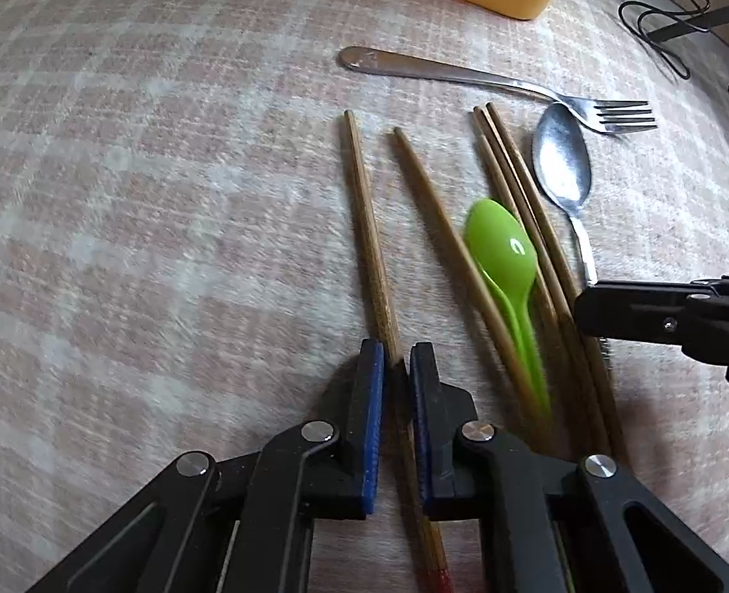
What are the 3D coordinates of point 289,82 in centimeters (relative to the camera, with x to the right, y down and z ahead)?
(-3.4, -9.1, 15.2)

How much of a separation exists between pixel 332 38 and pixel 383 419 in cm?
16.8

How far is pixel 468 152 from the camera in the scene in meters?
0.157

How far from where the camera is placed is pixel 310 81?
15.4 centimetres

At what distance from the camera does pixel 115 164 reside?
13.1cm

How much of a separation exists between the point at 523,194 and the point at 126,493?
0.188 meters

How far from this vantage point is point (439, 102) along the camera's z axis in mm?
162

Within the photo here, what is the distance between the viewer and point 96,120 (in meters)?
0.134

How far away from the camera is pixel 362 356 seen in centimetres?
11.2

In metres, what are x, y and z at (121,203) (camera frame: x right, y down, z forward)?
(-0.092, -0.032, 0.128)

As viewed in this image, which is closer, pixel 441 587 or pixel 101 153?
pixel 441 587

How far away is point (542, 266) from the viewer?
0.481ft

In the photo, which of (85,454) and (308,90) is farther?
(308,90)

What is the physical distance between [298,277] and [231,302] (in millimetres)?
24

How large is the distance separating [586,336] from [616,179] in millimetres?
93

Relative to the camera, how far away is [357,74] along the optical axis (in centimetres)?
15.9

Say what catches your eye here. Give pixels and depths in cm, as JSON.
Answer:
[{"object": "cloth", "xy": [129, 166], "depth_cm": 13.2}, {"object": "metal spoon", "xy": [564, 166], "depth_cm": 15.9}, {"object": "metal fork", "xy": [493, 81], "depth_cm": 16.8}, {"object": "green plastic spoon", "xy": [503, 245], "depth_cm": 14.0}]

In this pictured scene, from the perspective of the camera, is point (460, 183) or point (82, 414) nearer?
point (82, 414)
